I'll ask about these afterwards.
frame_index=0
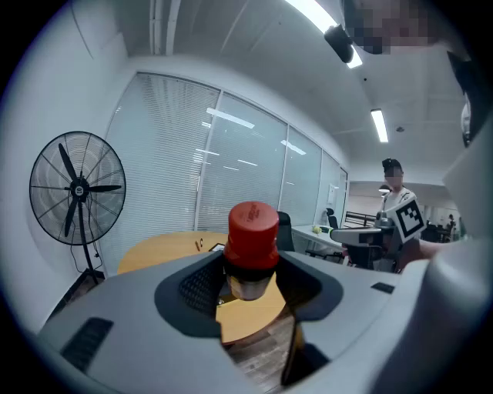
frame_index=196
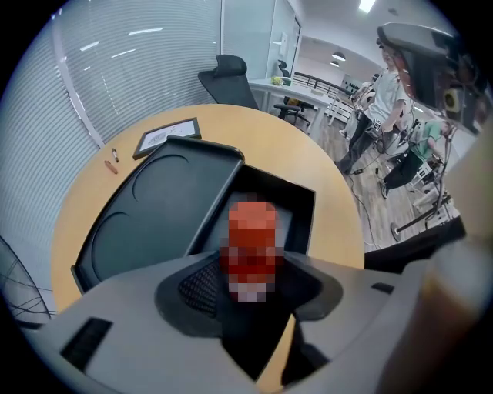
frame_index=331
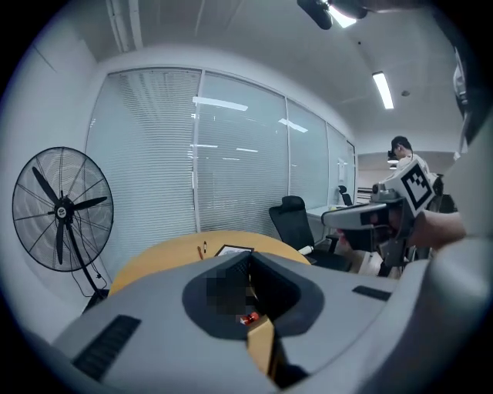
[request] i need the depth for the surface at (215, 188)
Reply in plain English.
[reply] Approximately 1.02 metres.
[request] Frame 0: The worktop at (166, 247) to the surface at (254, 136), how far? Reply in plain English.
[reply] Somewhere around 1.45 metres.
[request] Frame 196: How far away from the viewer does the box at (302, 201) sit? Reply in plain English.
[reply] I'd estimate 0.17 metres.
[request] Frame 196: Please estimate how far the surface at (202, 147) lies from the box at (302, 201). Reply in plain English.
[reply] Somewhere around 0.17 metres.
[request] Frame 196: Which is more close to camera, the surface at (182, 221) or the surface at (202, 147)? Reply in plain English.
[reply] Should be the surface at (182, 221).
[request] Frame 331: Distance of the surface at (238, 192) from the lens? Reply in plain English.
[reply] Its depth is about 1.13 metres.
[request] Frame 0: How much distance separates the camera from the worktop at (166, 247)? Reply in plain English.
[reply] Somewhere near 0.64 metres.
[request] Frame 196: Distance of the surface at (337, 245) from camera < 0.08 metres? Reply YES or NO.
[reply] NO
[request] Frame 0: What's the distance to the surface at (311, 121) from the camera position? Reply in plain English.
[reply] 1.98 metres.
